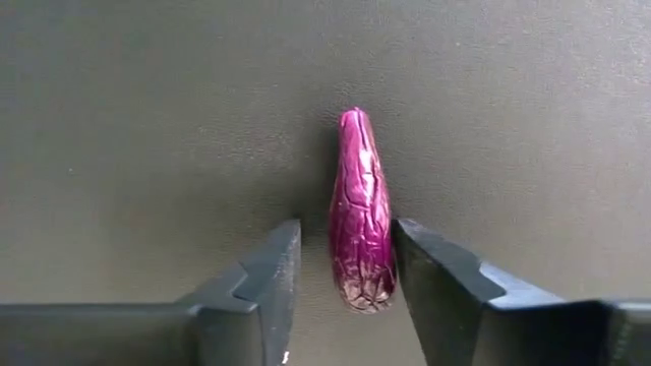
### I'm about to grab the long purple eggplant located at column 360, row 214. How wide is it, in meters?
My estimate is 0.016 m.

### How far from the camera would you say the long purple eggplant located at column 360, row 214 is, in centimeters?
Its depth is about 8.9 cm.

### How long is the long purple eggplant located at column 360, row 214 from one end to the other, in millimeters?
57 mm, roughly.

